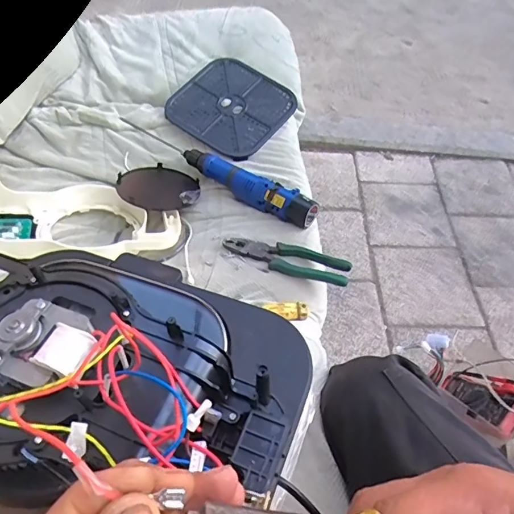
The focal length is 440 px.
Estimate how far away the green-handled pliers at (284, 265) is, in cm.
69.2
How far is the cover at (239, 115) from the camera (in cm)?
87.7
